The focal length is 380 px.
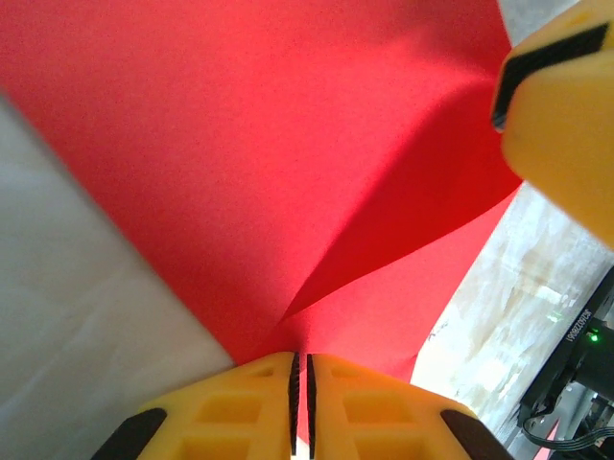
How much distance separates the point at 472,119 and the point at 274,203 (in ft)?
0.22

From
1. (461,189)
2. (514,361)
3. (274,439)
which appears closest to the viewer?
(274,439)

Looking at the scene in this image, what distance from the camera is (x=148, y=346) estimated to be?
0.221ft

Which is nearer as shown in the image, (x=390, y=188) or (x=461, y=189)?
(x=390, y=188)

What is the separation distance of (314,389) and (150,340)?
0.03 m

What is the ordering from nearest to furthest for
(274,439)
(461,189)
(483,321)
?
(274,439), (461,189), (483,321)

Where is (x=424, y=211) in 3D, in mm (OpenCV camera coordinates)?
(35, -6, 107)

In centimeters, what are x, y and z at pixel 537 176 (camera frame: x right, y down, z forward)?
(3.9, -0.9, 6.2)

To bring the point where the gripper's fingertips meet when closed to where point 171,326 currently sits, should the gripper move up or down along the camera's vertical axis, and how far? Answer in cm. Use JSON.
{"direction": "up", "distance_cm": 1.7}

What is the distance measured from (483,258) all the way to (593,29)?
0.10 metres

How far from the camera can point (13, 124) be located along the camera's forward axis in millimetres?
45

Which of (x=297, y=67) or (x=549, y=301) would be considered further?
(x=549, y=301)

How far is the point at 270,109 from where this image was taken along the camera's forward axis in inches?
2.57

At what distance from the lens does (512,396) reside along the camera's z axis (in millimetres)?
294

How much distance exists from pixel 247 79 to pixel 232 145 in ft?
0.04

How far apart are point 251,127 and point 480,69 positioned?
0.07 metres

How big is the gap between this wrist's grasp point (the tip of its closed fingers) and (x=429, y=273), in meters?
0.05

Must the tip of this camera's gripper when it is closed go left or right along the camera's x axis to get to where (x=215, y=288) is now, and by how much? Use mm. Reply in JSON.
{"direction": "left", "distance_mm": 17}

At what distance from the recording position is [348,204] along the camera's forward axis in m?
0.09

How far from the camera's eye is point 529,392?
0.33 meters

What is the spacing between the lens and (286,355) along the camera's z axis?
0.284 feet

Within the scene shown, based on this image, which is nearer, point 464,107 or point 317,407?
point 317,407

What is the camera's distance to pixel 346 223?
0.09 metres

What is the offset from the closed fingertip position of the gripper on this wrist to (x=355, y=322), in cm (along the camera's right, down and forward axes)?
(1.4, -1.0, 0.9)

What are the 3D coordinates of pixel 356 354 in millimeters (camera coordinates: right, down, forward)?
(16, 35, 109)

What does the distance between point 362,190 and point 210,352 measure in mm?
48

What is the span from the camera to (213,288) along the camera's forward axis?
71mm
